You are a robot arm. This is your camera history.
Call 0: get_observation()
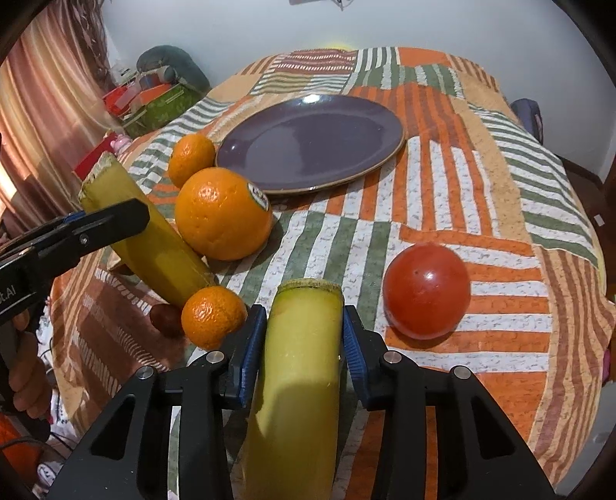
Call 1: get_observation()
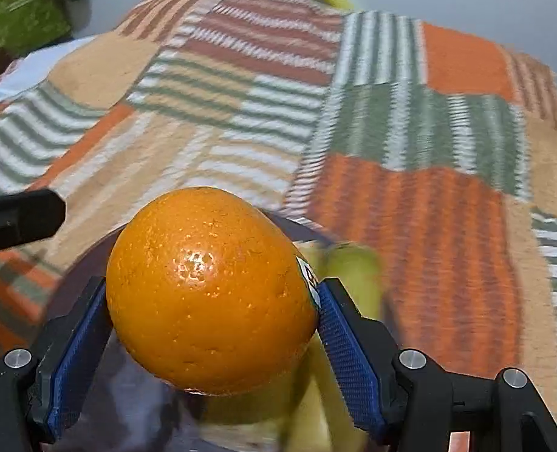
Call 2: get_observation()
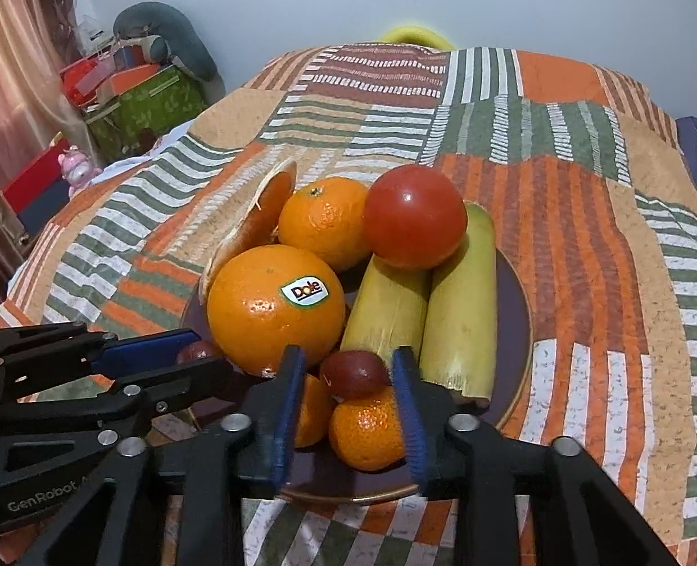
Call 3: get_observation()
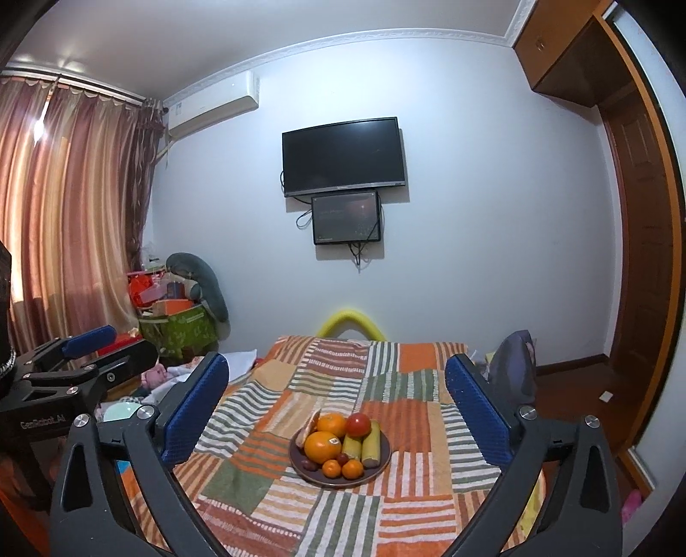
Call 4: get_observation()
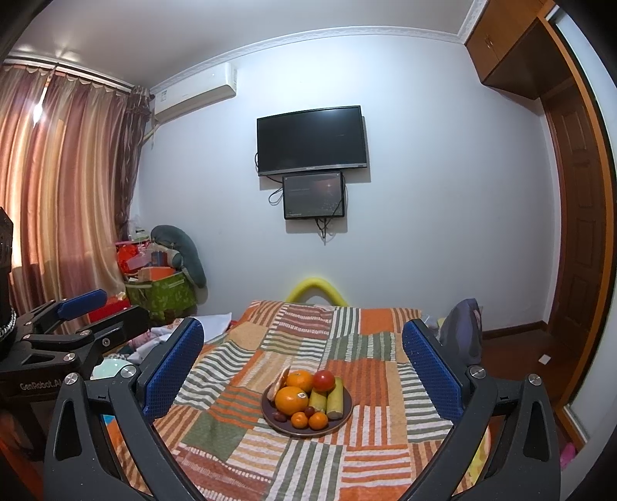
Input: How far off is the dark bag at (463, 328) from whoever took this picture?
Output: Roughly 122.1cm
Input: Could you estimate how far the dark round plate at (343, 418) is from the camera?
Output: Roughly 38.7cm
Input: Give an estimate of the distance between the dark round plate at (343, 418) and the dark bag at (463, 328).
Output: Roughly 127.3cm
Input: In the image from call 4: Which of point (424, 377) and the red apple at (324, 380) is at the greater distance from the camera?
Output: The red apple at (324, 380)
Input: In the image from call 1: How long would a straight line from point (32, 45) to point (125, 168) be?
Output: Roughly 134.2cm
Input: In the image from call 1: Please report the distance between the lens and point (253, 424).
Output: Roughly 14.0cm
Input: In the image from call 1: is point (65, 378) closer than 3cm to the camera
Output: No
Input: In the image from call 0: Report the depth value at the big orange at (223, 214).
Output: Roughly 12.9cm
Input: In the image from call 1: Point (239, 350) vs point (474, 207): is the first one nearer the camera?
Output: Yes
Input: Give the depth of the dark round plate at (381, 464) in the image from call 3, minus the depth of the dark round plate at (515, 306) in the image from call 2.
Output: 22.6cm
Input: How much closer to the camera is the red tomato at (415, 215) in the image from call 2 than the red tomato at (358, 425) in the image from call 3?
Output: 29.8cm
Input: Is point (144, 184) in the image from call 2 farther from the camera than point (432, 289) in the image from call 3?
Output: No
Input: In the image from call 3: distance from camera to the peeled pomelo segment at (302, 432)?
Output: Roughly 45.4cm
